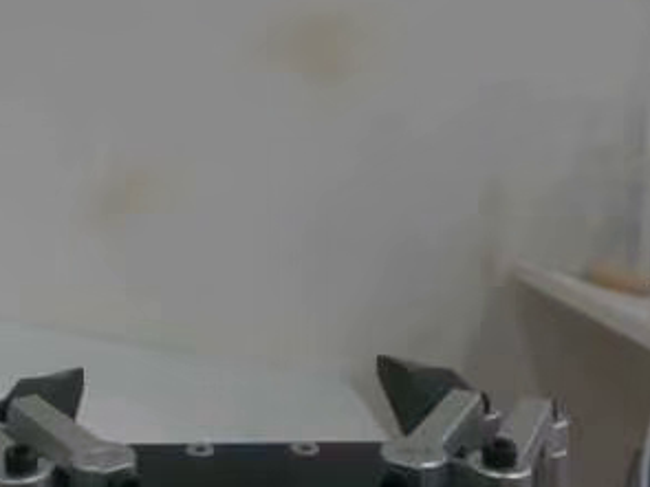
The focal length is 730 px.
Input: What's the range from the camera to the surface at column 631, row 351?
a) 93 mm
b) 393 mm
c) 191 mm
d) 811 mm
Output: d) 811 mm
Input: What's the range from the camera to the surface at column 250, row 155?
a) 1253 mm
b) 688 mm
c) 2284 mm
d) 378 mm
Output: b) 688 mm
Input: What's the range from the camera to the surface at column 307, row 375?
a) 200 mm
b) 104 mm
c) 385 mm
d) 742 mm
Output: d) 742 mm
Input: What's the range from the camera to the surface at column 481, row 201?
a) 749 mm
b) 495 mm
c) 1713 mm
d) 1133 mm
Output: a) 749 mm
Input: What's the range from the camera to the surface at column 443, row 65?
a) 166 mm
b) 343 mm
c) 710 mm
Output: c) 710 mm
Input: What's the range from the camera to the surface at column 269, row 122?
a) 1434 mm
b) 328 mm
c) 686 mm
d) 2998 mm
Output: c) 686 mm
